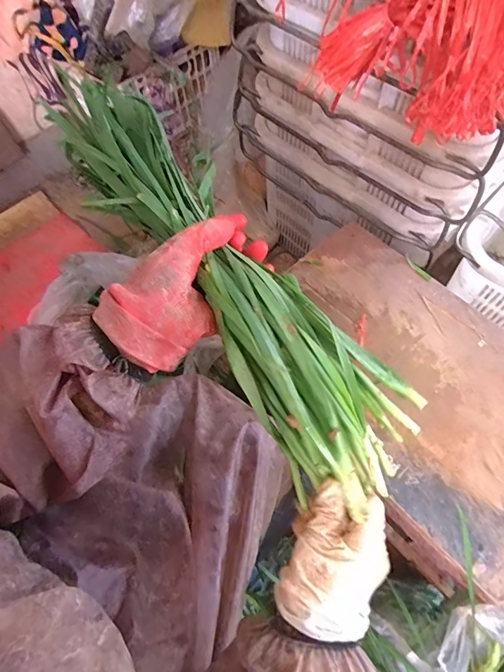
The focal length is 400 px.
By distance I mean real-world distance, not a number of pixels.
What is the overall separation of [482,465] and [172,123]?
92.8cm

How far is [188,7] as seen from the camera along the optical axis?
787 millimetres

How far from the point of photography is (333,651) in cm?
26.3

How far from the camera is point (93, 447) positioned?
284 mm

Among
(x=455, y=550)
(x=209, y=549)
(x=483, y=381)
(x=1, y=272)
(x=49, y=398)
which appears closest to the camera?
(x=49, y=398)

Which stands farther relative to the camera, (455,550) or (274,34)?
(274,34)

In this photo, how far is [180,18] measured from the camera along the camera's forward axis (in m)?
0.79

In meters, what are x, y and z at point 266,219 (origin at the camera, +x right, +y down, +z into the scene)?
(0.037, -0.302, 1.046)

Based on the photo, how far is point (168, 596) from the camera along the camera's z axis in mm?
344

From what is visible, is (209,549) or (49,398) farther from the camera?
(209,549)

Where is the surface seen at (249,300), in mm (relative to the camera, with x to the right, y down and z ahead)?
(-2, -27, 307)

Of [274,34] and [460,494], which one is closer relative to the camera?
[460,494]

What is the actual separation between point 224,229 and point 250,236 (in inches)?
28.82

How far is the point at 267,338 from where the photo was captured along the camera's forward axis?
0.977 ft

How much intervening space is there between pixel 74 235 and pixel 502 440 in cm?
115.4

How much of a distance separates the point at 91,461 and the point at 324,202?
2.379ft

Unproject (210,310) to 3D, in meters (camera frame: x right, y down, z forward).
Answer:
(-0.033, -0.020, 0.318)

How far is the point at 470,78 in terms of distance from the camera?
390 millimetres

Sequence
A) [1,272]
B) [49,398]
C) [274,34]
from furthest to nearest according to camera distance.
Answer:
[1,272] → [274,34] → [49,398]

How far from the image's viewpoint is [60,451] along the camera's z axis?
0.28m

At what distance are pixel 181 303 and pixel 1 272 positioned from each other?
3.608 ft

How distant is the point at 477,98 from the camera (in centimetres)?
40.7

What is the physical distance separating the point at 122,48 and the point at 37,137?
1.731 ft
